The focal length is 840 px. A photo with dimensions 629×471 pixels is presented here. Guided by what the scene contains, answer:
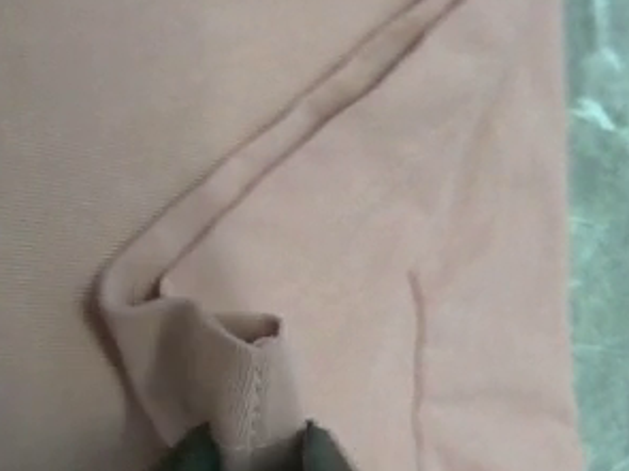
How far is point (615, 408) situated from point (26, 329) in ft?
0.724

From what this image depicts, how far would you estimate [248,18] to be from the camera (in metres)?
0.157

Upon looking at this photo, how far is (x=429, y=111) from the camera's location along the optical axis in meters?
0.187

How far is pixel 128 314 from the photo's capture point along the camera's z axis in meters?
0.143

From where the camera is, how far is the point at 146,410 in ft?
0.492

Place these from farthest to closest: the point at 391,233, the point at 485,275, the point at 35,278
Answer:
1. the point at 485,275
2. the point at 391,233
3. the point at 35,278

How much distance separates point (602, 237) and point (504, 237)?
0.060 metres

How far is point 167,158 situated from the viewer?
15.0 cm

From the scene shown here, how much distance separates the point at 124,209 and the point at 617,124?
16.8cm

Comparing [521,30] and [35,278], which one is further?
[521,30]

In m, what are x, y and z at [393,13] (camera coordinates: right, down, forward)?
(0.016, -0.045, 0.180)

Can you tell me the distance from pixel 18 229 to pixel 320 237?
0.205ft

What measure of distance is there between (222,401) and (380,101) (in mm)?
74

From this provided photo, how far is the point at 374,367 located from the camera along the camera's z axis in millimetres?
196

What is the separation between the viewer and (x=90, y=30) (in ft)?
0.453

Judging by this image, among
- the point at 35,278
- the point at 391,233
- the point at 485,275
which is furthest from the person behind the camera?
the point at 485,275

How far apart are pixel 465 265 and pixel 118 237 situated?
0.096 metres

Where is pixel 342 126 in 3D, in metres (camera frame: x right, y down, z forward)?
(0.005, -0.021, 0.171)

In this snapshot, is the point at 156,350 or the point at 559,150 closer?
the point at 156,350

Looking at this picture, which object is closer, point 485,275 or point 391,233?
point 391,233

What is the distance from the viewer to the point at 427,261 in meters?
0.200

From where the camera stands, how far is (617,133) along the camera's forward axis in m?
0.259

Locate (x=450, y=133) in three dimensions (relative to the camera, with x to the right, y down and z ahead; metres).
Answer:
(0.030, -0.022, 0.193)
